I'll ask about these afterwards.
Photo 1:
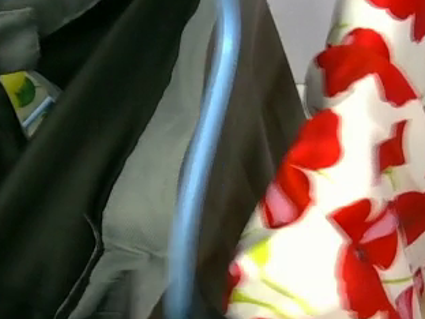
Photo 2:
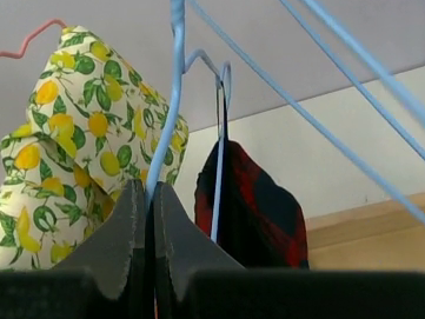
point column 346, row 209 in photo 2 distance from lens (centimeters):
58.1
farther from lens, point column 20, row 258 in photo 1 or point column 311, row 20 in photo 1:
point column 311, row 20 in photo 1
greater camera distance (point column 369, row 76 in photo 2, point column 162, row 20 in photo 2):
point column 369, row 76 in photo 2
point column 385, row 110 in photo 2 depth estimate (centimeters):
69.7
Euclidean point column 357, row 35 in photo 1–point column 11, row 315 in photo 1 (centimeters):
18.2
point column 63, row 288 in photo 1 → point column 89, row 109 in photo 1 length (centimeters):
7.6
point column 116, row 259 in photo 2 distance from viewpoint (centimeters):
8.5
